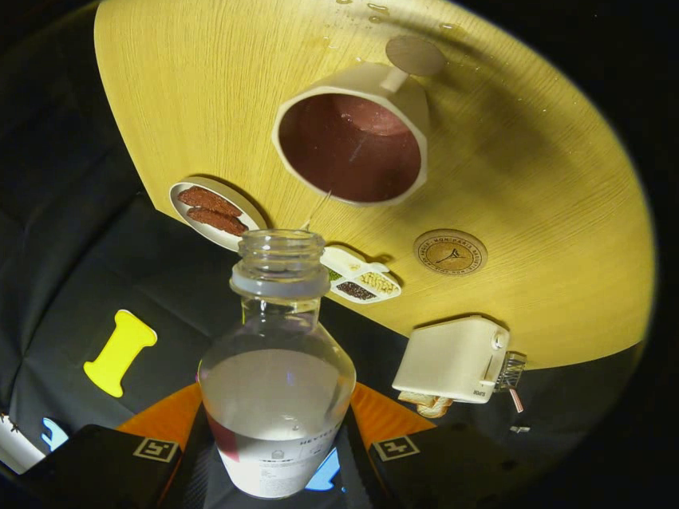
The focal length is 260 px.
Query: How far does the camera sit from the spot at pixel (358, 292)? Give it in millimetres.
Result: 508 mm.
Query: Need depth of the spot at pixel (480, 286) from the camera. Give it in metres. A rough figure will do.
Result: 0.36 m.
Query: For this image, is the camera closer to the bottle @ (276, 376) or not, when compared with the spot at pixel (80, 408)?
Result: Yes.
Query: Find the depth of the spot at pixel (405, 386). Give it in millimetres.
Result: 482 mm.
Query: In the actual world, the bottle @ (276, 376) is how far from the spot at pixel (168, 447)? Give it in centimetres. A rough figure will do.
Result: 5 cm.
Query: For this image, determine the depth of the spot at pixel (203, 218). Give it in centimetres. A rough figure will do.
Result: 47 cm.
